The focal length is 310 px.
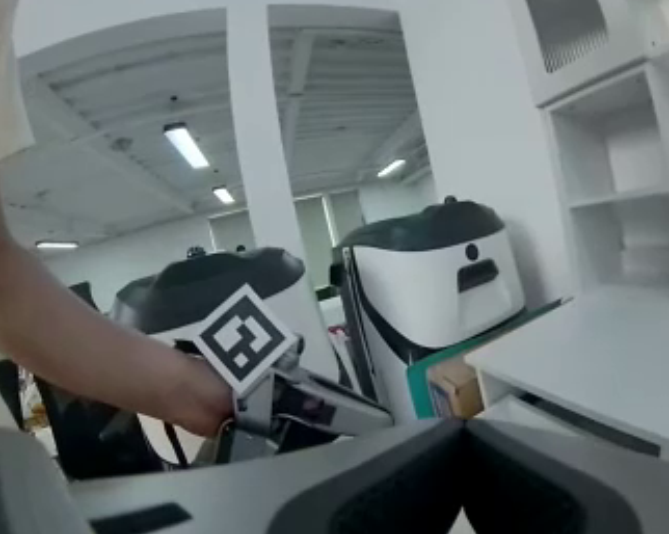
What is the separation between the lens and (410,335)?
0.91 meters

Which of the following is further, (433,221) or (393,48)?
(393,48)

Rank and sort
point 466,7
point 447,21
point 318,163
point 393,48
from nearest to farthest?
point 466,7
point 447,21
point 393,48
point 318,163

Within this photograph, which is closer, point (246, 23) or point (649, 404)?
point (649, 404)

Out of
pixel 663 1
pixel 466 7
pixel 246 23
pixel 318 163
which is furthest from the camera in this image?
pixel 318 163

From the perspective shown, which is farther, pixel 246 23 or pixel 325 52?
pixel 325 52

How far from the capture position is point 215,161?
4588mm

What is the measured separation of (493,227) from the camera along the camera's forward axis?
0.93 meters

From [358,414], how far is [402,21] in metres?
2.13

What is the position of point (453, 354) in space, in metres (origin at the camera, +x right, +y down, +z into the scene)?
(0.302, 0.236, 0.768)

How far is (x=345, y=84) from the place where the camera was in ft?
9.80

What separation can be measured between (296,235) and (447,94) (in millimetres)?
1017

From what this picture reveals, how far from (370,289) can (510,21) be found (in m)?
1.11

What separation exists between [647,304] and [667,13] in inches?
29.39

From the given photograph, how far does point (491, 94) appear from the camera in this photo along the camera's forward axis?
104.6cm

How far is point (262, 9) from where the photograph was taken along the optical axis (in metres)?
1.50

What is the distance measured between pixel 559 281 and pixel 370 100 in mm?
3232

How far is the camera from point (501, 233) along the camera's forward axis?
94.3 cm

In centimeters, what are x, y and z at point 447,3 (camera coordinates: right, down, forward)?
(41.9, -126.0, 115.0)

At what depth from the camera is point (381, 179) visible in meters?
5.27

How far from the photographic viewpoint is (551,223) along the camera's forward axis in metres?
0.91

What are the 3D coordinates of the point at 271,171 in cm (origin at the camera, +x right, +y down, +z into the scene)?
(-31.8, -45.1, 155.3)

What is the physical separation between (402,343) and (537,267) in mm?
636
